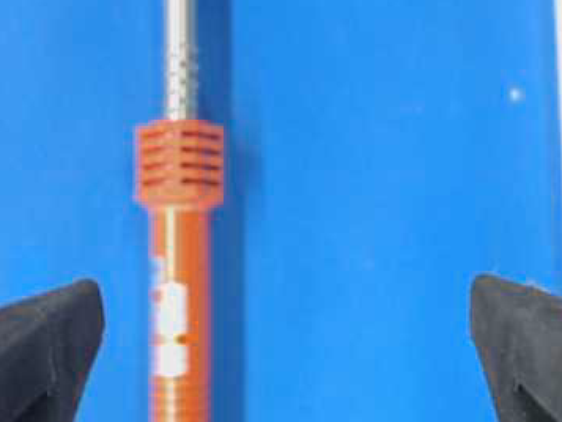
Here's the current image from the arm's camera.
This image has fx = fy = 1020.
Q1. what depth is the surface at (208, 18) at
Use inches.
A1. Depth: 11.5 inches.

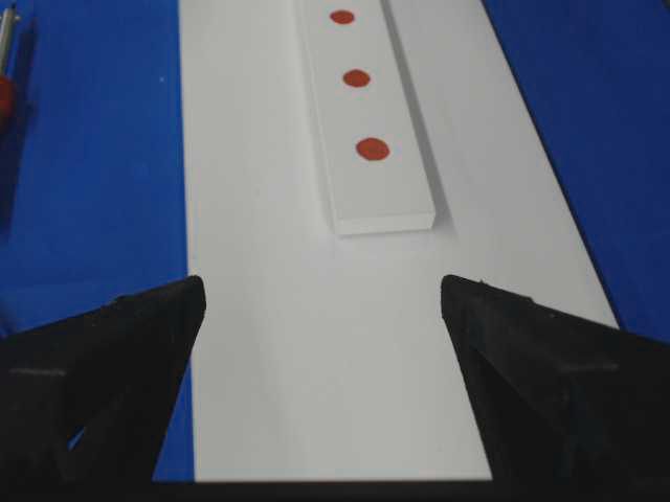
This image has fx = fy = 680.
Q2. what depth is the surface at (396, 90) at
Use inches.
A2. Depth: 15.6 inches.

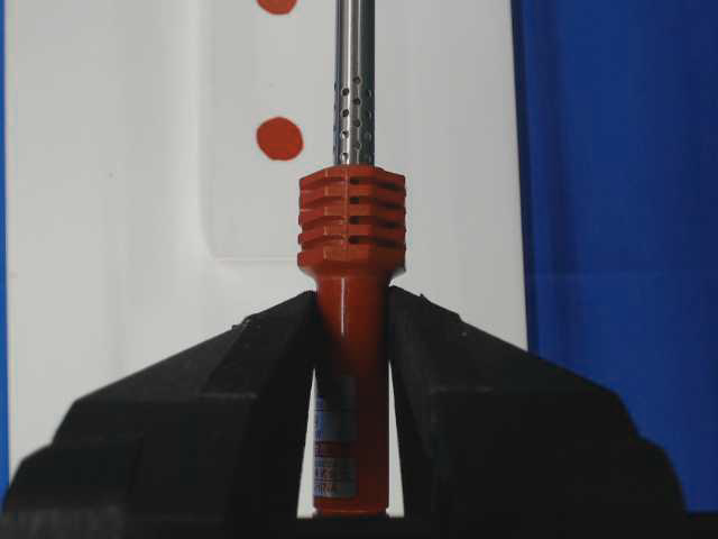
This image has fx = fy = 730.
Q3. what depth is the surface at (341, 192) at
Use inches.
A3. Depth: 6.0 inches.

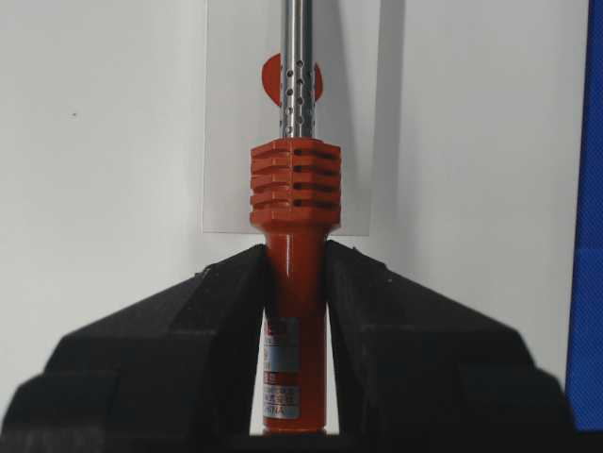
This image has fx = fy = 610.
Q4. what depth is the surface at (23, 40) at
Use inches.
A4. Depth: 7.5 inches.

